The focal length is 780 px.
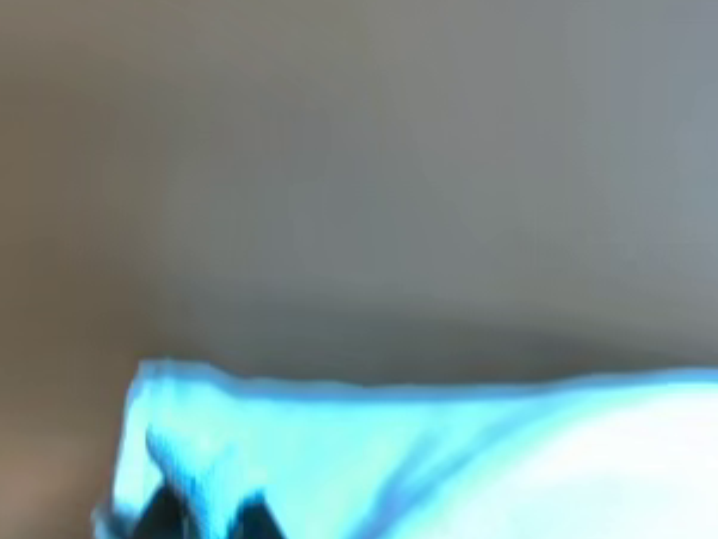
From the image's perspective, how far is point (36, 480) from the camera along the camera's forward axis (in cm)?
52.5

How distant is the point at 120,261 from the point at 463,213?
0.162 metres

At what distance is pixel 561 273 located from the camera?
380 mm

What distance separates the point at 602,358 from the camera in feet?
1.447

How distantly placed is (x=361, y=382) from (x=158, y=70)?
24.5 centimetres

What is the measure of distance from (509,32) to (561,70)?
26 millimetres

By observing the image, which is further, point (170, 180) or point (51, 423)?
point (51, 423)

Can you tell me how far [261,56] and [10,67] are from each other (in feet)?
0.307

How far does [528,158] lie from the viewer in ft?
1.043

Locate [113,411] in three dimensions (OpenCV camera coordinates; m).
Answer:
(-0.165, 0.096, 0.503)

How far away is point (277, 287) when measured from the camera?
0.384 meters

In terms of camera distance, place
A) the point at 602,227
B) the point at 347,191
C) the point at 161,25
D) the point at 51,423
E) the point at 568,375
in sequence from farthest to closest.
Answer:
the point at 51,423, the point at 568,375, the point at 602,227, the point at 347,191, the point at 161,25

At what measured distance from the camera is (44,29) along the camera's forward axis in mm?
255

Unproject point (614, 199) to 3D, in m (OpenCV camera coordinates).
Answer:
(0.101, -0.029, 0.339)

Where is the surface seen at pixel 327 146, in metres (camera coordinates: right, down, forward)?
(-0.013, -0.048, 0.308)

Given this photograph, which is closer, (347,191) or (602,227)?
(347,191)

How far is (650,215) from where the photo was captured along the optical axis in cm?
34.9

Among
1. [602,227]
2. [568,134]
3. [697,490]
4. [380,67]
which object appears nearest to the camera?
[380,67]

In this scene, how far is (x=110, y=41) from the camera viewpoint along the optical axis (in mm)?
261

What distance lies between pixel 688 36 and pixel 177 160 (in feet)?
0.611

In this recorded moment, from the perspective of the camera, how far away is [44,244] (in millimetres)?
356

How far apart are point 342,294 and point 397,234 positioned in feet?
0.173
